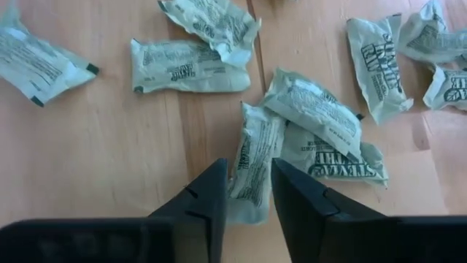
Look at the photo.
Prompt: How far forward along the gripper's axis does the packet seen at 177,65 sit relative to the gripper's fingertips? Reply in plain English.
Response: It's 0.9 in.

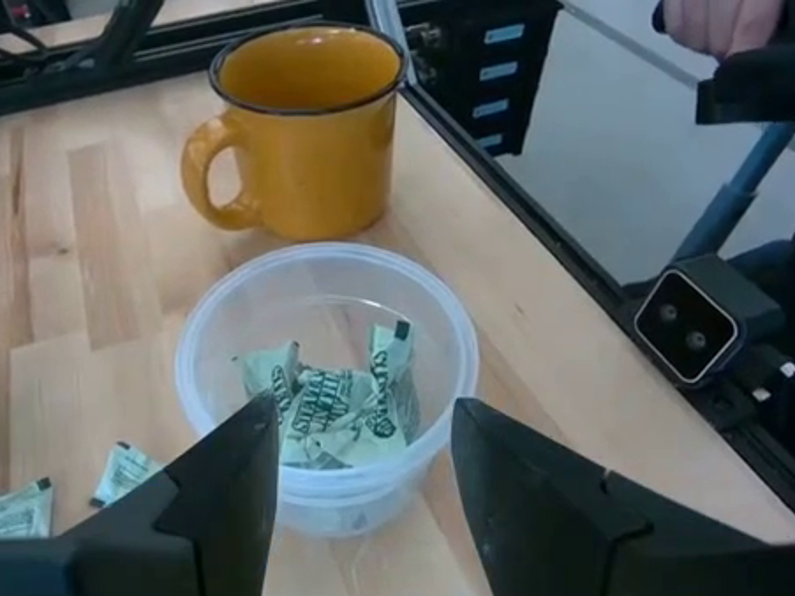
Prompt: How far forward along the gripper's axis does the amber mug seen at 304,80 sit relative to the gripper's fingertips? Reply in plain English.
Response: It's 11.5 in.

